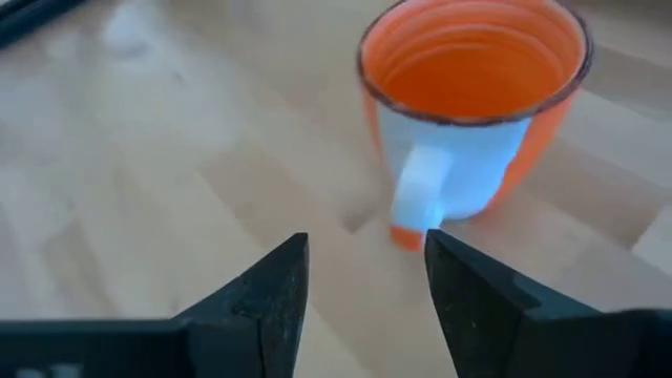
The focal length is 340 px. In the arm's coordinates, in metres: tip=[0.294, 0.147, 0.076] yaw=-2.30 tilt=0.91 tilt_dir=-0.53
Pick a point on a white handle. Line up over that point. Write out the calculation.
White handle: at (416, 211)
Going straight down, the gripper lands at: (398, 306)
Gap right in the picture ≈ 0.015 m
Gap up in the picture ≈ 0.022 m
Picture right, in the arm's axes = (cos(yaw), sin(yaw)) = (cos(-2.30), sin(-2.30)) = (-0.666, -0.746)
Picture up, in the arm's axes = (-sin(yaw), cos(yaw)) = (0.746, -0.666)
Move = gap right × picture right + gap up × picture up = 0.015 × (-0.666, -0.746) + 0.022 × (0.746, -0.666) = (0.006, -0.026) m
Goal = tip + move = (0.294, 0.147) + (0.006, -0.026) = (0.300, 0.121) m
Length of the move = √(0.006² + (-0.026)²) = 0.027 m
Already lined up (within 0.02 m)? 0.027 ≥ 0.02, so no
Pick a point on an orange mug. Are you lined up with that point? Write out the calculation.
Orange mug: at (475, 64)
Going straight down, the gripper lands at: (398, 306)
Gap right in the picture ≈ 0.054 m
Gap up in the picture ≈ 0.102 m
Picture right, in the arm's axes = (cos(yaw), sin(yaw)) = (cos(-2.30), sin(-2.30)) = (-0.666, -0.746)
Picture up, in the arm's axes = (-sin(yaw), cos(yaw)) = (0.746, -0.666)
Move = gap right × picture right + gap up × picture up = 0.054 × (-0.666, -0.746) + 0.102 × (0.746, -0.666) = (0.040, -0.108) m
Goal = tip + move = (0.294, 0.147) + (0.040, -0.108) = (0.334, 0.039) m
Length of the move = √(0.040² + (-0.108)²) = 0.115 m
Lined up (within 0.02 m)? 0.115 ≥ 0.02, so no
